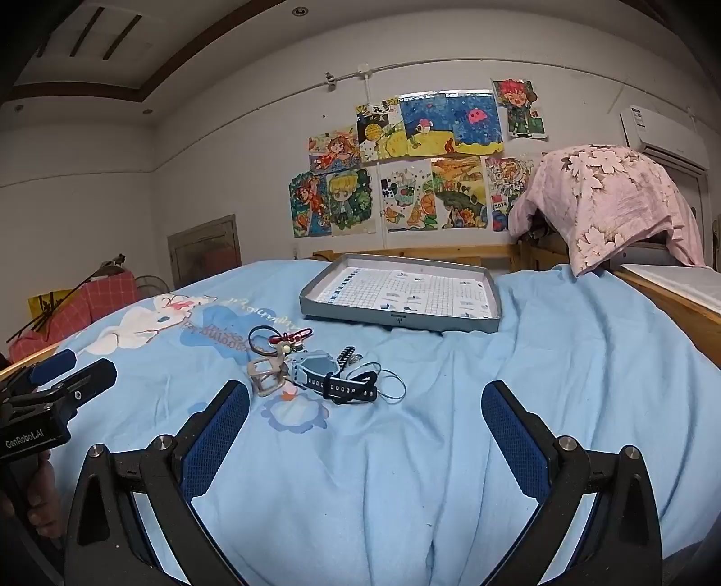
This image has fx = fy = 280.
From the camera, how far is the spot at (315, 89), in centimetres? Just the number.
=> 125.5
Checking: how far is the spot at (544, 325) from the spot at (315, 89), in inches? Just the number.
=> 66.3
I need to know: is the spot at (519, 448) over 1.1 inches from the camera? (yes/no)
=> yes
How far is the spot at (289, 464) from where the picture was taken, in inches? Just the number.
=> 6.4
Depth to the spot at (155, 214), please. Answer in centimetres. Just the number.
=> 198.0
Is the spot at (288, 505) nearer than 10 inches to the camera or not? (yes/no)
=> yes
